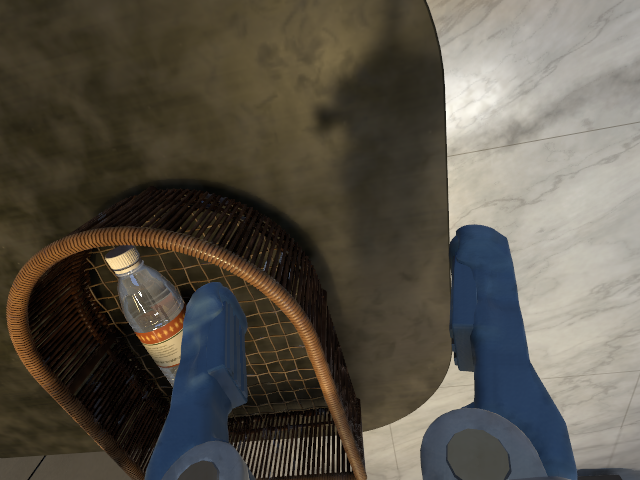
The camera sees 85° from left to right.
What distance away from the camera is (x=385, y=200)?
15.77 inches

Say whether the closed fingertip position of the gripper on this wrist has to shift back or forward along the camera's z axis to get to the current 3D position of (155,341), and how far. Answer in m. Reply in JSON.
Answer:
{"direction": "forward", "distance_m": 0.293}

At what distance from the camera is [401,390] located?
1.851 ft

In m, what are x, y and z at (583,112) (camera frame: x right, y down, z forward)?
(0.823, -0.398, 1.096)

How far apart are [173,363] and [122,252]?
0.152 m

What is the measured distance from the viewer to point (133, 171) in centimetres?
40.0

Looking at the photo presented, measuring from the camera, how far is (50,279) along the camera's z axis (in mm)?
381

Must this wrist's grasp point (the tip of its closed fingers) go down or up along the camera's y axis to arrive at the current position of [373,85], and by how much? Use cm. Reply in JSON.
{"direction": "up", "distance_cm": 16.4}

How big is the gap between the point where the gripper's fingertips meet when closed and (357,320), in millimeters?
388

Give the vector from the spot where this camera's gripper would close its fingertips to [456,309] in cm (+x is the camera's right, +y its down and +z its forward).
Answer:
(2.6, 0.3, -3.8)

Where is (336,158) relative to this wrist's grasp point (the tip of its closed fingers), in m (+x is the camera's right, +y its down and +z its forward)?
(0.011, -0.102, 0.257)

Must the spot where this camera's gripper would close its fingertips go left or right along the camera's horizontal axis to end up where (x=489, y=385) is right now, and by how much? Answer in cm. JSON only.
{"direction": "right", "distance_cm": 2.5}

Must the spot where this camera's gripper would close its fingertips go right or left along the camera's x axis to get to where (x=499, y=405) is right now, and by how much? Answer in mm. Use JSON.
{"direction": "right", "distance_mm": 25}

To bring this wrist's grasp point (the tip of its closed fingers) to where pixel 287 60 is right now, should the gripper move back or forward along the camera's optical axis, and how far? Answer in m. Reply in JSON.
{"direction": "forward", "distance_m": 0.212}

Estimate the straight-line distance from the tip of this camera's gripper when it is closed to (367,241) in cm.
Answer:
31.1

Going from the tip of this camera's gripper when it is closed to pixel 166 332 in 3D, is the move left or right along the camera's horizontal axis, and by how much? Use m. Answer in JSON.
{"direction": "left", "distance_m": 0.188}

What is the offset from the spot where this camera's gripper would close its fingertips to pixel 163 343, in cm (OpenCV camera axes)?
(-19.3, 11.0, 29.6)

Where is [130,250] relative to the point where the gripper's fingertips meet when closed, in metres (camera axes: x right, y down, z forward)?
(-0.216, -0.002, 0.265)

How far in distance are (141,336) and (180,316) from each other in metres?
0.048
